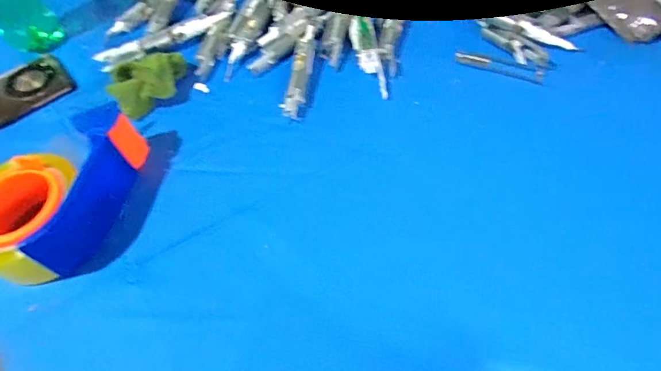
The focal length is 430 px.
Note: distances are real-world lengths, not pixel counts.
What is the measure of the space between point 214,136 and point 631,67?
442 mm

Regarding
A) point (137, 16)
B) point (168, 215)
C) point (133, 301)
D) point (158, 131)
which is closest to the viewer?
point (133, 301)

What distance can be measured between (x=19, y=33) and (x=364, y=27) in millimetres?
397

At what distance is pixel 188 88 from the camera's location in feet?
1.549

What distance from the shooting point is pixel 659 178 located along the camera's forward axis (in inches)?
16.05

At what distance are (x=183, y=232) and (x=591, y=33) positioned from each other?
479 millimetres

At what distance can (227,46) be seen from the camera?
50.1cm

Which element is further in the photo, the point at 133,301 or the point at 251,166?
the point at 251,166

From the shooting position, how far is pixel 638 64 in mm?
454

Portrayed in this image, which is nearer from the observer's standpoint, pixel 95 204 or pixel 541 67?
pixel 95 204

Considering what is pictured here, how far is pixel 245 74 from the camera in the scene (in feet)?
1.558

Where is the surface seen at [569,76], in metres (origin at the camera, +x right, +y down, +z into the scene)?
(0.252, -0.115, 0.454)

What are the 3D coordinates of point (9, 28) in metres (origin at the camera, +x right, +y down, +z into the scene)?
(-0.362, -0.177, 0.486)

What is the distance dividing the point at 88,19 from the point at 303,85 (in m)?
0.316

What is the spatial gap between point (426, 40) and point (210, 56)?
0.243 meters

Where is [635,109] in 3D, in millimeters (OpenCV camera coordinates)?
(305, -76, 430)

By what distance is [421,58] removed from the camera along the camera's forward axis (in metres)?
0.474

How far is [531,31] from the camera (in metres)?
0.464

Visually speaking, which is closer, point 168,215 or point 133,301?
point 133,301

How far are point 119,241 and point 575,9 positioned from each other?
1.766 ft

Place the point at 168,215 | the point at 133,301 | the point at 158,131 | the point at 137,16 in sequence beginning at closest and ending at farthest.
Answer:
the point at 133,301 → the point at 168,215 → the point at 158,131 → the point at 137,16

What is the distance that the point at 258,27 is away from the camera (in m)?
0.503

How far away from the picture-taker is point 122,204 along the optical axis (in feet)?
1.281
